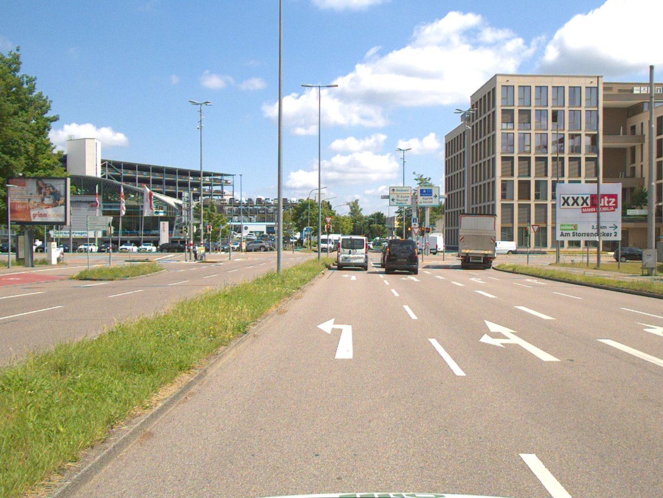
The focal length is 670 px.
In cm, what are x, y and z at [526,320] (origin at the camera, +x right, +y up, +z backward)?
(406, -142, -1379)

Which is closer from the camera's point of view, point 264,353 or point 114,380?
point 114,380

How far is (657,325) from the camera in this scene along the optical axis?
1295cm

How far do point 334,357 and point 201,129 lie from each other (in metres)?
57.2

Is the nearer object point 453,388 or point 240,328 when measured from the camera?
point 453,388

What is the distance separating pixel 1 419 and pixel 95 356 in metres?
2.49

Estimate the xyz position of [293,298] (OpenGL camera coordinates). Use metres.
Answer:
(-1.00, -1.25, -17.85)

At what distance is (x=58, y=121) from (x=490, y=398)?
52.7m

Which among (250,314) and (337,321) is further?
(337,321)

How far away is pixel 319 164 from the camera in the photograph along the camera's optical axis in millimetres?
47863

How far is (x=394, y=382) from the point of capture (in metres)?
7.61

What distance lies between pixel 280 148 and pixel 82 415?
766 inches

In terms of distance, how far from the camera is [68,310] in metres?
16.0

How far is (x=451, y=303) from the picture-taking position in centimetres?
1764

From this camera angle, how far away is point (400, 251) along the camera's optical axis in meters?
35.7

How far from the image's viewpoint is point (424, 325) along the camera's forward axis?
12.9 m

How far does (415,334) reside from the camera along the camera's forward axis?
11.5 metres

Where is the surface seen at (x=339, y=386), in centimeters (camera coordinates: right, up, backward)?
(8, -144, -737)

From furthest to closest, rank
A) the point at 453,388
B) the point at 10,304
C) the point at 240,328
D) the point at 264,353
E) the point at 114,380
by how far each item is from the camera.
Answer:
the point at 10,304, the point at 240,328, the point at 264,353, the point at 453,388, the point at 114,380

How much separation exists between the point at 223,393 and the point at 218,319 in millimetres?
4872

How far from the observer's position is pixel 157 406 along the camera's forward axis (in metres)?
5.89

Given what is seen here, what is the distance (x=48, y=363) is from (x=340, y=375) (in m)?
3.23

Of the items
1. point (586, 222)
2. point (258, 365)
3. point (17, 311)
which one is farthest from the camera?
point (586, 222)
